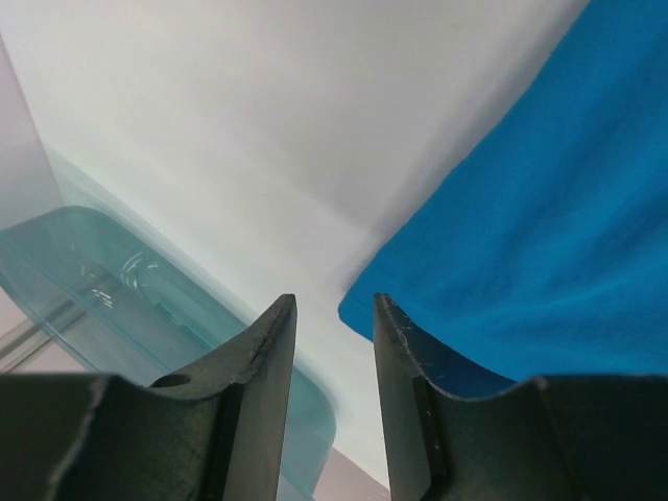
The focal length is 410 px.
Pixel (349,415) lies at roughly 35.2 cm from the camera.
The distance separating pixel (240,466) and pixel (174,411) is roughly 3.0 cm.
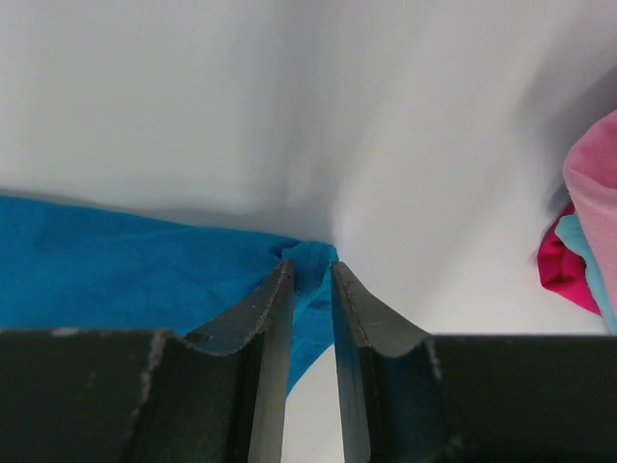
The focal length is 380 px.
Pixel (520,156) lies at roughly 17.4 cm from the camera.
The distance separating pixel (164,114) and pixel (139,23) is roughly 2.9 cm.
